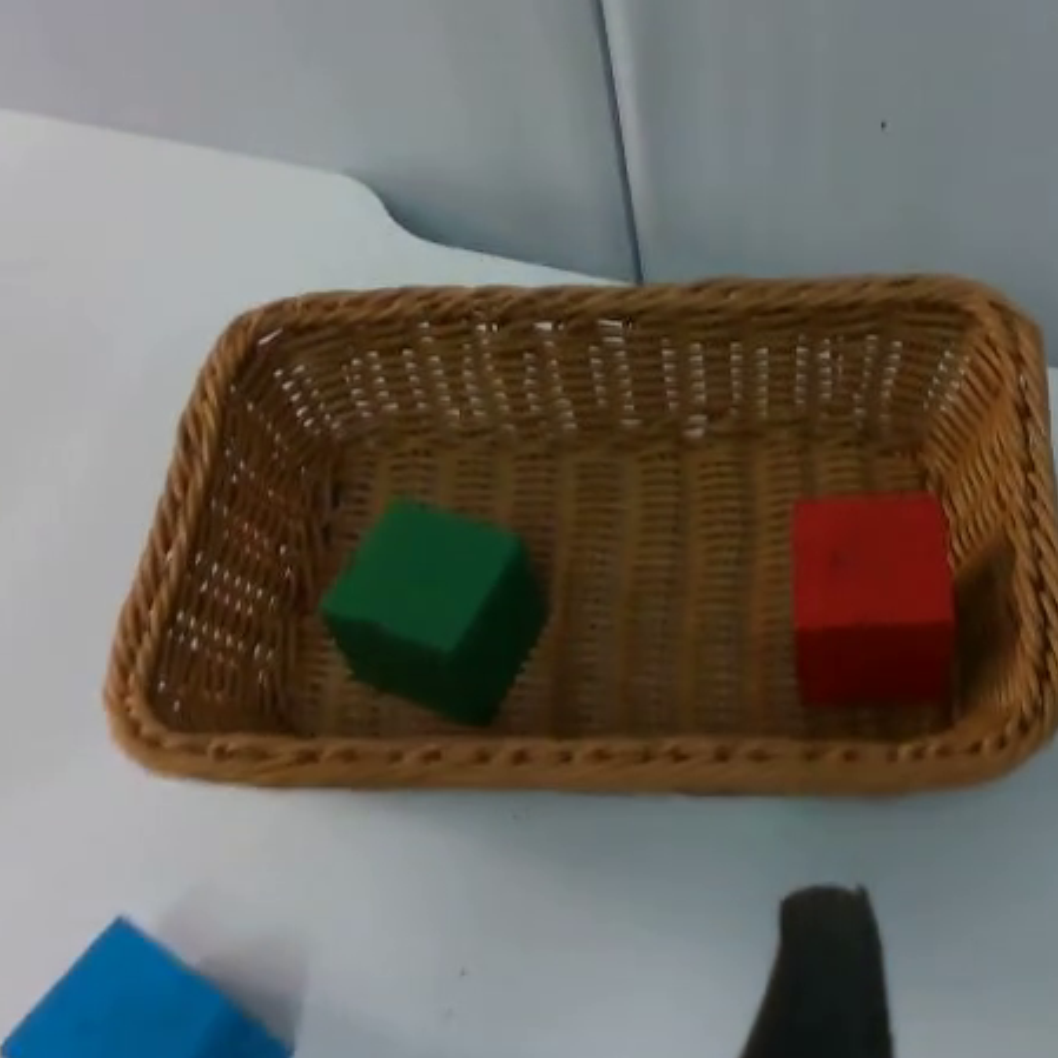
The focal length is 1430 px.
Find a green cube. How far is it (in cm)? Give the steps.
Pixel: (434, 613)
Endpoints: (351, 560), (526, 656)
Span in pixels = sqrt((526 - 351)**2 + (656 - 560)**2) = 200 px
Actual span ~ 6.7 cm
Distance from the camera = focal length * actual span / span in pixels = 1430 * 6.7 / 200 = 47.9 cm
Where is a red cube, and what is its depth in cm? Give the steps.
Pixel: (875, 602)
Endpoints: (873, 496), (873, 703)
Span in pixels = 703 - 496 = 207 px
Actual span ~ 6.8 cm
Distance from the camera = focal length * actual span / span in pixels = 1430 * 6.8 / 207 = 47.0 cm
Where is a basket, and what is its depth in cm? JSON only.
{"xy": [649, 425], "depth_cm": 54.3}
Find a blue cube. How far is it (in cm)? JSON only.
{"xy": [135, 1042], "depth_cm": 40.0}
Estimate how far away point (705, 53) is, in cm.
53.2
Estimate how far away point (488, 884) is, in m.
0.469
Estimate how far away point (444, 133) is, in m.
0.613
